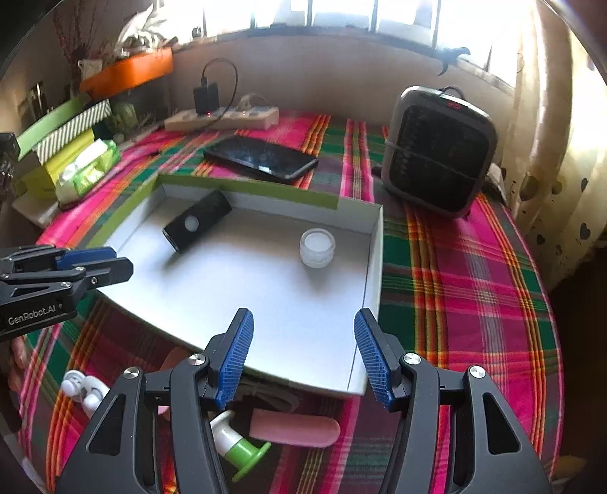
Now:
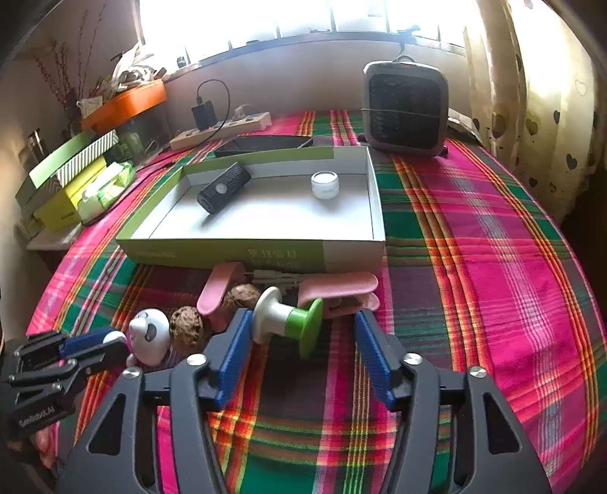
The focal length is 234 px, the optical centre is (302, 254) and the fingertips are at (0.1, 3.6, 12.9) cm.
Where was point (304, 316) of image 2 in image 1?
[249, 455]
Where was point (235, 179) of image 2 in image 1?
[211, 213]
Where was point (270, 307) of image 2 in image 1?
[220, 430]
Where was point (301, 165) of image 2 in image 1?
[295, 208]
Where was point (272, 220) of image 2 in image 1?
[243, 286]
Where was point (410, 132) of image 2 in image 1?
[437, 186]
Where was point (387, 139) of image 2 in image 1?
[406, 188]
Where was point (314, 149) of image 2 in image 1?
[314, 192]
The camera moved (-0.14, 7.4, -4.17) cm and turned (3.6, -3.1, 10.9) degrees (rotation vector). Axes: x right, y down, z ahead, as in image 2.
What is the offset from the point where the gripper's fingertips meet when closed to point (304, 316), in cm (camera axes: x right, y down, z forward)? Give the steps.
Same point in image 1: (249, 455)
Lens distortion: too large to triangulate
Depth by eye ≈ 11.4 cm
Right of the camera = (x - centre x) × depth / focal length = (304 - 302) × 11.4 / 234 = 0.1 cm
Down from the camera = (y - centre y) × depth / focal length = (316 - 254) × 11.4 / 234 = 3.0 cm
Offset = (right, down, depth) - fingertips = (0.1, 3.0, 11.4) - (0.1, 3.6, 12.9) = (0.0, -0.6, -1.5) cm
If I closed now, would that point be between the fingertips? yes
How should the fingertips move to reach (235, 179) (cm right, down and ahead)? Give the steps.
Same point in image 1: (211, 213)
Lens distortion: small
Corrected for the turn = (211, 213) rotated by (-3.6, 3.1, -10.9) degrees = (221, 245)
Disparity in y = 245 - 179 = 66 px
Pixels from centre = 245 - 254 = -9 px
Depth = (focal length × move down - pixels from centre × move ahead) / disparity = (234 × 7.4 - (-9) × (-4.17)) / 66 = (1731.6 - 37.53) / 66 = 1694.07 / 66 = 25.7 cm
Right of the camera ≈ -7.7 cm
Down from the camera ≈ -8.7 cm
Offset = (right, down, depth) - fingertips = (-7.7, -8.7, 25.7) - (0.1, 3.6, 12.9) = (-7.8, -12.3, 12.8) cm
If I closed now, would that point be between the fingertips? no
